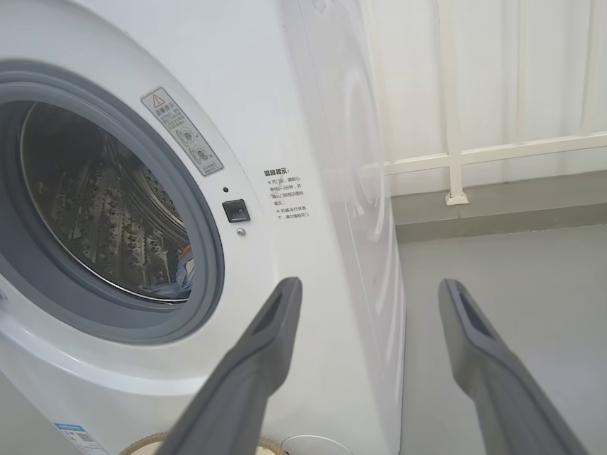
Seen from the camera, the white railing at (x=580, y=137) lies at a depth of 98.9 cm.
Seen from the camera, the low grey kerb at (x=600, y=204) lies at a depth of 89.9 cm.
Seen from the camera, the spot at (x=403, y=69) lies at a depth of 110.4 cm.
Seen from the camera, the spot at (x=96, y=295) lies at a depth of 53.5 cm.
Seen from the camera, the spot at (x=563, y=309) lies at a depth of 68.4 cm.
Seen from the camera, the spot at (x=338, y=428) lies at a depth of 43.6 cm.
